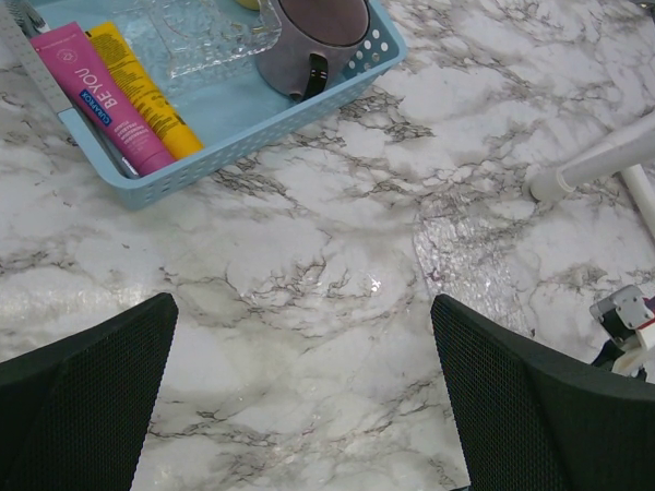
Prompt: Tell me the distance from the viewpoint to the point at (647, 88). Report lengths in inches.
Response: 28.9

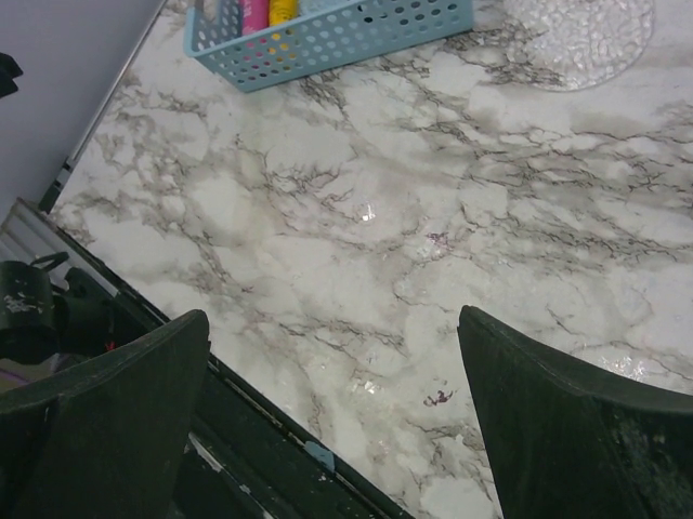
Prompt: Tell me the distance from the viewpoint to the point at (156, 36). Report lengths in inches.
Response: 23.3

